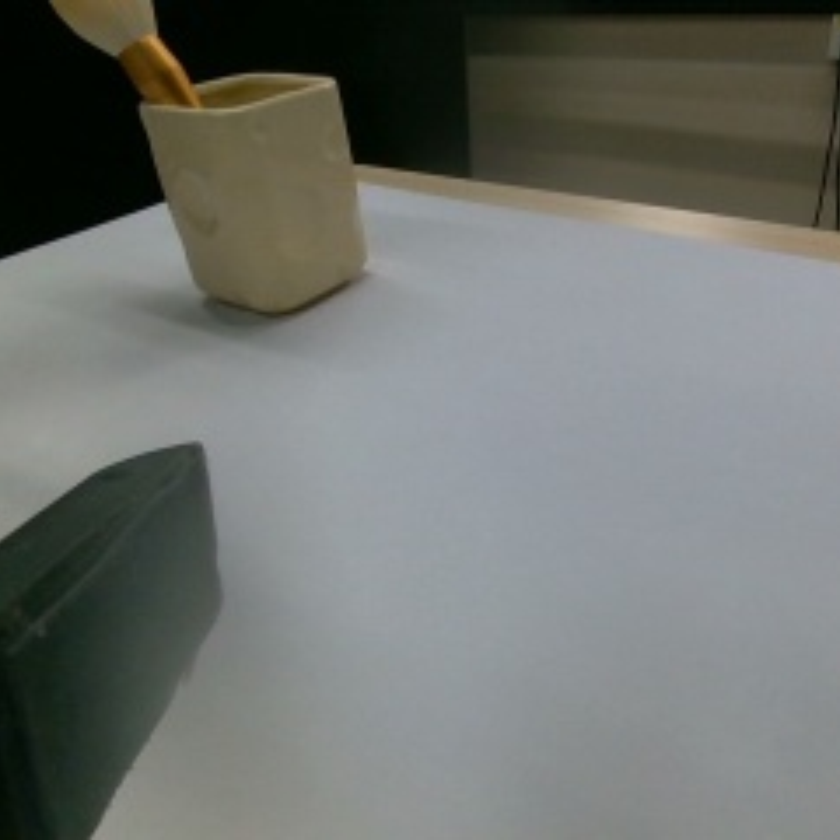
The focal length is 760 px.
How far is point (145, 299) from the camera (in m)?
0.45
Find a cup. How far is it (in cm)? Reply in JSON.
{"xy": [253, 166], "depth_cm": 36.4}
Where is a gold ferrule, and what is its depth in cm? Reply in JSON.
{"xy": [152, 64], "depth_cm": 36.8}
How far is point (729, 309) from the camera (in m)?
0.38
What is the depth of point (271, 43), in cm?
105.1
